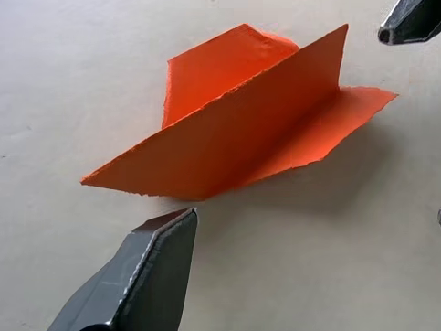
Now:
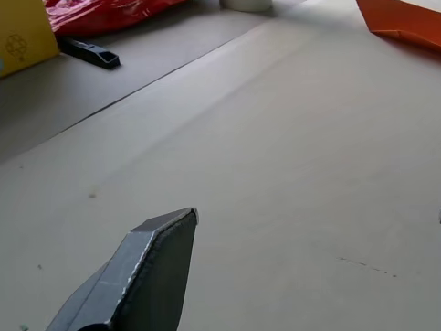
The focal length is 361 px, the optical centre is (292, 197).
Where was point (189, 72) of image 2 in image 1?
out of view
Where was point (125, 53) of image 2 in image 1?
out of view
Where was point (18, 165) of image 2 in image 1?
out of view
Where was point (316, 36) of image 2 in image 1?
out of view
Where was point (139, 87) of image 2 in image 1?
out of view
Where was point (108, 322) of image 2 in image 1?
on the gripper
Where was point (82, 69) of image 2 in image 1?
out of view
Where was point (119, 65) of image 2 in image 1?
out of view
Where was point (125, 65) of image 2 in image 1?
out of view
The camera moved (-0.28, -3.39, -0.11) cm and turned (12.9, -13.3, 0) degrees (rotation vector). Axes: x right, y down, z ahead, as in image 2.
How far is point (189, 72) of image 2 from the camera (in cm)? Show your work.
Same point in image 1: out of view, so can't triangulate
Estimated depth ≈ 31.6 cm
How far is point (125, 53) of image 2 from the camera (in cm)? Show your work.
Same point in image 1: out of view, so can't triangulate
Estimated depth ≈ 33.1 cm
